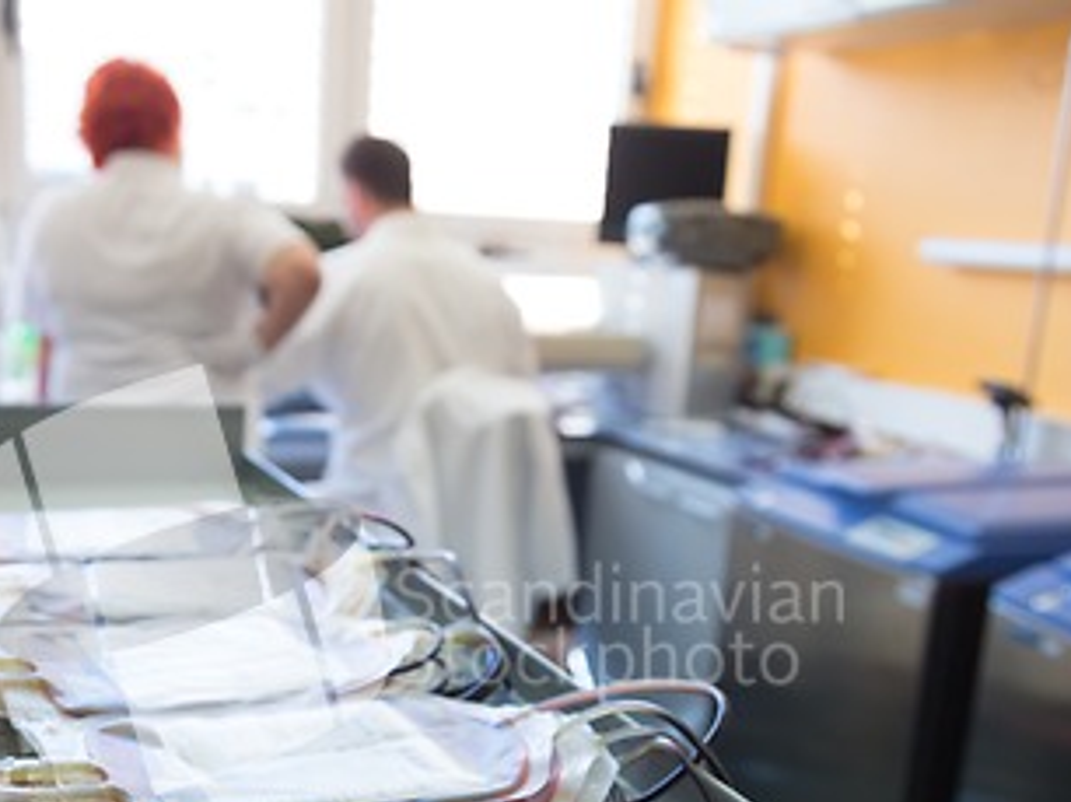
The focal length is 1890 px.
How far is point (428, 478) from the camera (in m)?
4.02
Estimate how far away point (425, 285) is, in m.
4.04
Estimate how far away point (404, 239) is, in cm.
407.0
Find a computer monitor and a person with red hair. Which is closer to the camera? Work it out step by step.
Computer monitor: pixel (659, 169), depth: about 494.1 cm
Person with red hair: pixel (152, 257), depth: about 383.5 cm
Comparison: 383.5 < 494.1
Closer to the camera: person with red hair
